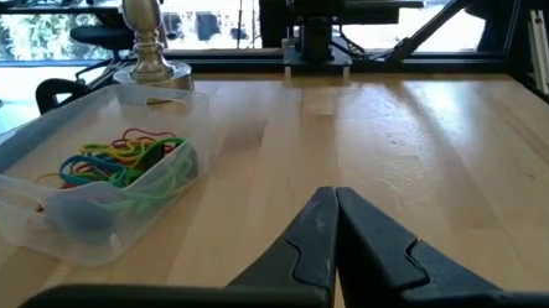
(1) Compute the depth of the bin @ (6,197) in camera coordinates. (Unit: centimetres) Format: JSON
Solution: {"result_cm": 31.8}
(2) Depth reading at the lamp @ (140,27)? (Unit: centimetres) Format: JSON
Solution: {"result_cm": 57.2}
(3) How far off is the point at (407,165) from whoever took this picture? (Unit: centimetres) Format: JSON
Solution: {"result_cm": 44.6}
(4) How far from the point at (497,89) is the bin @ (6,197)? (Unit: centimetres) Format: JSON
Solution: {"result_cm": 67.2}
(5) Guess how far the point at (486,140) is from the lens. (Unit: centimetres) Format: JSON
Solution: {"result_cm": 48.9}
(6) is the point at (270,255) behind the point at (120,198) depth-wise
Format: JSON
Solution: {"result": false}
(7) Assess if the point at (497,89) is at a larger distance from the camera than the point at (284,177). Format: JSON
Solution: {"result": true}
